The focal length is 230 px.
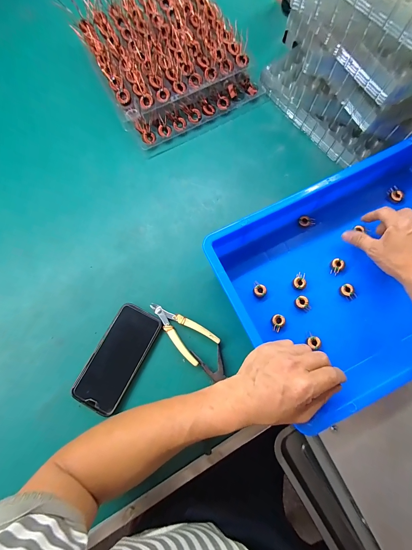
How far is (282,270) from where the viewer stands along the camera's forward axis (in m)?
0.410

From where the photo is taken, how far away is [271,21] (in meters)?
0.559

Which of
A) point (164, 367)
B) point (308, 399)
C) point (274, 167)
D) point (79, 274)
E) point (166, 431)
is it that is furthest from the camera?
point (274, 167)

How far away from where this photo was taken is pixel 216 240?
35.2 cm

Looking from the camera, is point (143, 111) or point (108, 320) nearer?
point (108, 320)

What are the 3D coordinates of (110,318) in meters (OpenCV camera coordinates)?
(-0.157, 0.072, 0.389)

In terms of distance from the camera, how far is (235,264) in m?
0.403

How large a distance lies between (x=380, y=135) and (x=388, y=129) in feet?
0.045

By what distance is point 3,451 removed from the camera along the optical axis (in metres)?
0.353

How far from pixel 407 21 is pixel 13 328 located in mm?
694

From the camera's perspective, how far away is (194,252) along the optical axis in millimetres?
424

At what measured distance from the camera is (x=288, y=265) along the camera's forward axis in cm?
41.3

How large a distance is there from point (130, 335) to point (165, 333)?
0.189 ft

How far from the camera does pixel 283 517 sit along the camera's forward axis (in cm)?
41.6

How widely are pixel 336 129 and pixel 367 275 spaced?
11.32 inches

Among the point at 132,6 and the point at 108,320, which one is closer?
the point at 108,320

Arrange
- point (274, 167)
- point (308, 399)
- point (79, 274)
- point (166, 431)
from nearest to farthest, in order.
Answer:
point (308, 399), point (166, 431), point (79, 274), point (274, 167)

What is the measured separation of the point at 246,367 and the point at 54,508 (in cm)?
23.6

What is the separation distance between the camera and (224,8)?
1.821 feet

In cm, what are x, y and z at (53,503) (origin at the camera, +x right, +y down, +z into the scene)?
(-14.8, 22.1, 22.8)

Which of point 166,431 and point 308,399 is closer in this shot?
point 308,399

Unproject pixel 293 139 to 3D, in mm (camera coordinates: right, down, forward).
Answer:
(177, -273, 475)

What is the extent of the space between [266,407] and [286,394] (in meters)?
0.028
